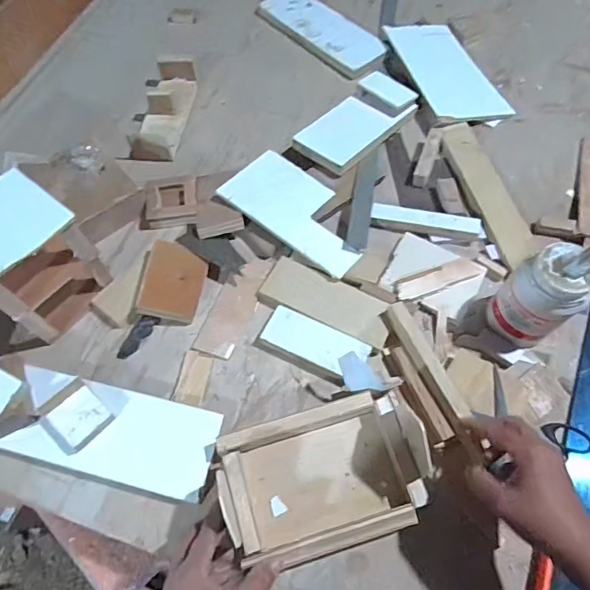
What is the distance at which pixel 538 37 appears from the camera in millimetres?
895

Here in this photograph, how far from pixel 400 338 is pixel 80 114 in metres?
0.656

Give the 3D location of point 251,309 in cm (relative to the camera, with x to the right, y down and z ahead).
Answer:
(-5.7, 1.9, 61.0)

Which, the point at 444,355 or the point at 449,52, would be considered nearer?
the point at 444,355

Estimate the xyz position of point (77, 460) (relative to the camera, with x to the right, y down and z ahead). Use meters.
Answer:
(-0.239, 0.182, 0.509)

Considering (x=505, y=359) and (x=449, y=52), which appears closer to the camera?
(x=505, y=359)

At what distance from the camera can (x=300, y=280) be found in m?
0.617

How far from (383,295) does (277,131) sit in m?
0.351

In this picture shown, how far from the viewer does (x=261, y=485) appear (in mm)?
497

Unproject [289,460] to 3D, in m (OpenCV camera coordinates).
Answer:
(-0.006, 0.181, 0.504)

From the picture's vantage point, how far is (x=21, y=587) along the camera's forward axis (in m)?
1.108

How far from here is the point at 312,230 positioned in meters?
0.635

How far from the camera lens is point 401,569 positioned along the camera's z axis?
1.525 ft

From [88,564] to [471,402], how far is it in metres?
0.497

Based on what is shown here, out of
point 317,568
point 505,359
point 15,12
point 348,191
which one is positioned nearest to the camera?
point 317,568

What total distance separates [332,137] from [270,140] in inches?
4.37

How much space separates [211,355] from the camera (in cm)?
58.0

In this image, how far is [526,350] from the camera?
0.570 meters

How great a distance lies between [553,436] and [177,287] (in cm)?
47.1

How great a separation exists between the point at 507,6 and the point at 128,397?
1029mm

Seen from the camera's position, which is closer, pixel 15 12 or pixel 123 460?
pixel 123 460

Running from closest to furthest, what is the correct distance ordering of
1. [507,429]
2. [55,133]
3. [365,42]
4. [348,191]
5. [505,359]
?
1. [507,429]
2. [505,359]
3. [348,191]
4. [55,133]
5. [365,42]

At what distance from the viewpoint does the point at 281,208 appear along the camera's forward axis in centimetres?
64.9
